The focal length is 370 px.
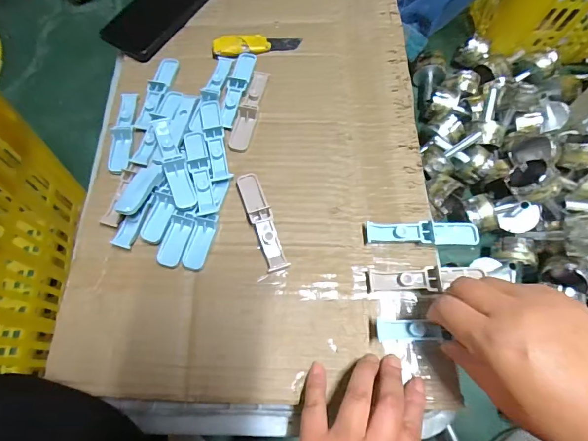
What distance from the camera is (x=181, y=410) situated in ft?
0.95

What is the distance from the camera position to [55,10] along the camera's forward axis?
866 mm

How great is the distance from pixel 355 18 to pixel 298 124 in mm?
171

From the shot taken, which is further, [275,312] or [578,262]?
[578,262]

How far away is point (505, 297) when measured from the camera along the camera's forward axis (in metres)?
0.26

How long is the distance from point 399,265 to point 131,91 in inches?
13.39

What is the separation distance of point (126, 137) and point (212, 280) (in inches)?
7.15

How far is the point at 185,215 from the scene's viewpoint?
332mm

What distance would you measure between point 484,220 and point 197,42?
0.51m

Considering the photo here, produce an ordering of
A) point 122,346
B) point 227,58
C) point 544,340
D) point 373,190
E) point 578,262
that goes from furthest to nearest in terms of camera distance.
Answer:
point 578,262, point 227,58, point 373,190, point 122,346, point 544,340

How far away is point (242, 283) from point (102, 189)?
0.17m

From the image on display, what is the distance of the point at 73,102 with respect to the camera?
2.495 feet

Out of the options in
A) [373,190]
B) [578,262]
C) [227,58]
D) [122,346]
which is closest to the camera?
[122,346]

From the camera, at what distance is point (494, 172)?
0.67m

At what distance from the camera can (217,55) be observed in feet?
1.36

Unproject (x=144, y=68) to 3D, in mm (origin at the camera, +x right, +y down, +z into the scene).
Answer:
(-177, -179, 417)

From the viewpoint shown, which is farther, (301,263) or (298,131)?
(298,131)

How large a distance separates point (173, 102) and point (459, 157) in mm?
516

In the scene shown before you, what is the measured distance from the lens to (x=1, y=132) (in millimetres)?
331

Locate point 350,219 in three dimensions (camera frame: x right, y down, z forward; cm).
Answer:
(5.2, -0.1, 35.6)

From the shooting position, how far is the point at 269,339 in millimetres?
306

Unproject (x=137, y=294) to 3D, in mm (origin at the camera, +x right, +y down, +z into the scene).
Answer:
(-140, 66, 314)

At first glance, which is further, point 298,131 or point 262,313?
point 298,131
